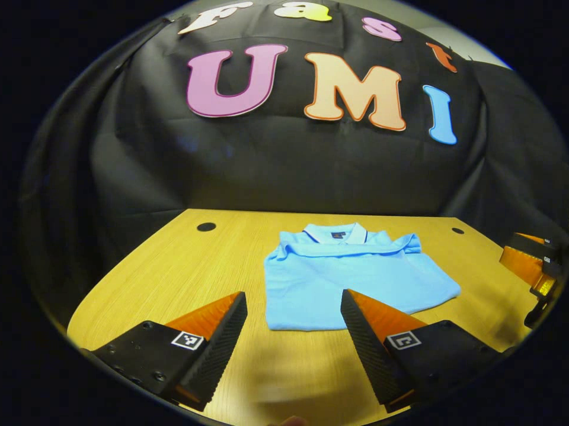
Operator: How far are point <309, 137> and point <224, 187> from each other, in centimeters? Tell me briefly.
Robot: Straight line: 31.0 centimetres.
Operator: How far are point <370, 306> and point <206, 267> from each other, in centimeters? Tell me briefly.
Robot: Straight line: 31.4 centimetres.
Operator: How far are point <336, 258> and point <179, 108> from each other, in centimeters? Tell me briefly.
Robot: Straight line: 66.2 centimetres.
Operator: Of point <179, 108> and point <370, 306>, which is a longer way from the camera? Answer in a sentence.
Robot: Point <179, 108> is farther.
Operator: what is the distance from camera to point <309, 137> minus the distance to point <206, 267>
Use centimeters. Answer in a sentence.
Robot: It's 17.5 centimetres farther away.
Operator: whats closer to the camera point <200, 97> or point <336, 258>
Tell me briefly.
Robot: Point <336, 258>, it seems.
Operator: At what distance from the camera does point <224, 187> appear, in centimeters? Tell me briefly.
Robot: Approximately 57.2 centimetres.
